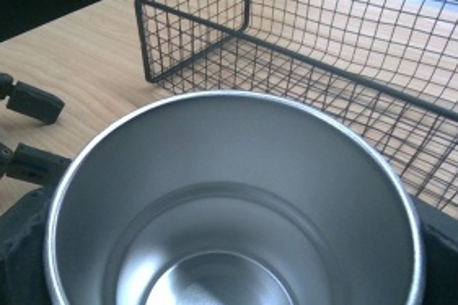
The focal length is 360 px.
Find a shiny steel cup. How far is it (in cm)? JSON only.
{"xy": [233, 251], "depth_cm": 12.1}
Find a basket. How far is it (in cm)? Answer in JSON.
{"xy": [403, 57], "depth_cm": 31.7}
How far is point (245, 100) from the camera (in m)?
0.09
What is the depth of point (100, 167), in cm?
8.7
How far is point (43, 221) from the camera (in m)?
0.07
